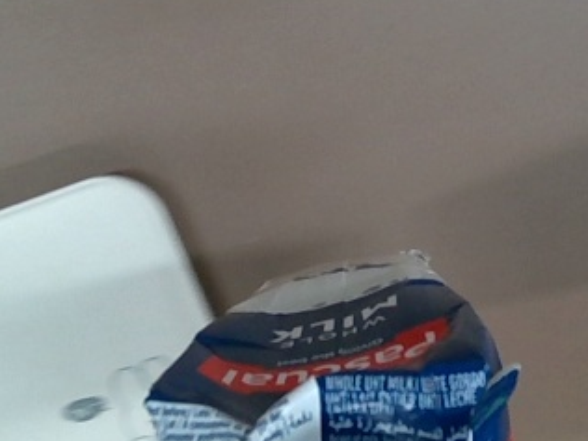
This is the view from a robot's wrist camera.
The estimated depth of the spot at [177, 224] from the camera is 441 mm.
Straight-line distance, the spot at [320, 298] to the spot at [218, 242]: 268 mm.
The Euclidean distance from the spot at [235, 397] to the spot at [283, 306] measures 48 mm.
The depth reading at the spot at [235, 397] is 134 mm.
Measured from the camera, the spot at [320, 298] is 181 mm away.
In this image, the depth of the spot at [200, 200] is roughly 437 mm.
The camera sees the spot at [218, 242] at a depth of 443 mm.
